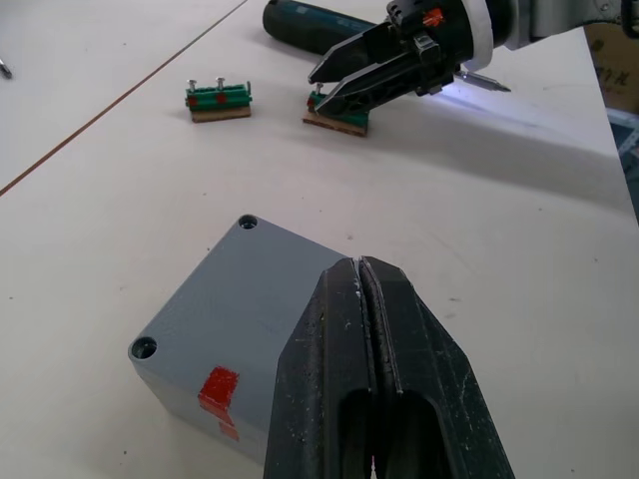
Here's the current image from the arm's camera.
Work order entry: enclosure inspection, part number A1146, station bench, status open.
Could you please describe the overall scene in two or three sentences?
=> A white work surface holds a grey box with a red mark, and dark gripper fingers reach over it from the bottom of the view. Further back, a second robotic gripper is positioned by one of two small green pieces with screws standing up from them. A dark-handled tool lies behind them, and a thin reddish-brown line runs across the surface on the left.
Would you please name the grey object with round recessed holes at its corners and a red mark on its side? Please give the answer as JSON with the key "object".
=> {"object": "box"}
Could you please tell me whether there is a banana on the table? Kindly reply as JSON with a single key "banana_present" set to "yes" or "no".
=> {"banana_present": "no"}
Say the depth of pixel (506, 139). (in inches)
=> 12.8 inches
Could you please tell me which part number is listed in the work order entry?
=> The part number listed is A1146.
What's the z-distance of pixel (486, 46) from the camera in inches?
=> 10.1 inches
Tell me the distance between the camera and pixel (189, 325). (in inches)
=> 5.3 inches
